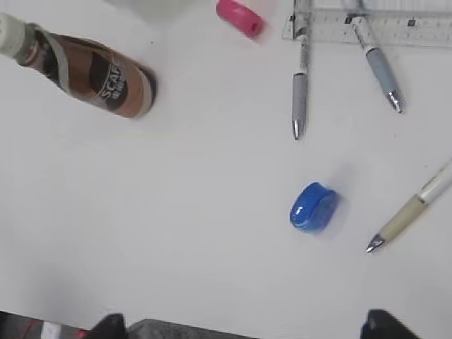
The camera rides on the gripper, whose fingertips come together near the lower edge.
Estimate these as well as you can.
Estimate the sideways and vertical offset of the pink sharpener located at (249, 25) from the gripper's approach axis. 1.4 cm to the right, 5.0 cm up
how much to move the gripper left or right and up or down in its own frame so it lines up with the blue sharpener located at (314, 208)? 6.2 cm to the right, 7.6 cm down
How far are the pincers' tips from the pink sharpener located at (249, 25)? Approximately 37.9 cm
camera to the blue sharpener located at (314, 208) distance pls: Approximately 38.3 cm
